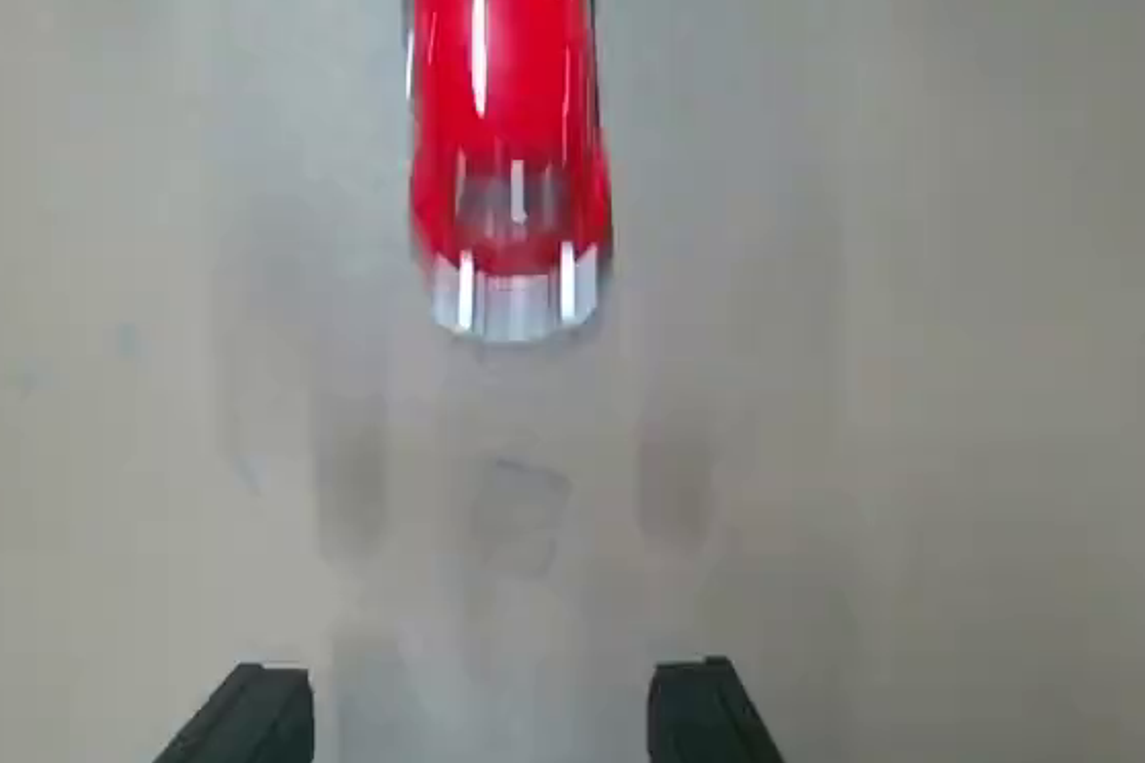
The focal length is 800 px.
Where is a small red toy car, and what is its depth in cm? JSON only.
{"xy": [509, 171], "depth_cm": 17.3}
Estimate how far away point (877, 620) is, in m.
0.21
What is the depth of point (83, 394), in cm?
20.1
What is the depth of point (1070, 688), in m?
0.21
